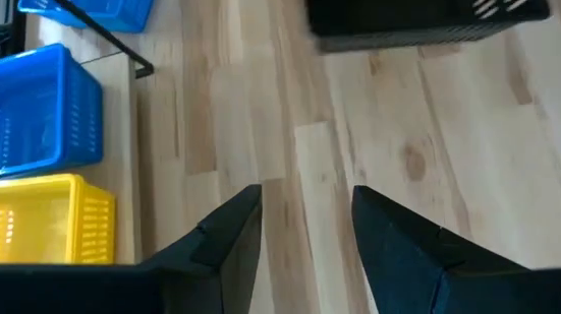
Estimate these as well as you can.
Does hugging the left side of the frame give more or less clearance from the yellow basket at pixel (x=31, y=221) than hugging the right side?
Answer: Less
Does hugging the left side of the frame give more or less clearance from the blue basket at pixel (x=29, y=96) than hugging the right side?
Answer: Less
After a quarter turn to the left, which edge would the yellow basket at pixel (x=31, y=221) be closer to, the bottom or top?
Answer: Bottom
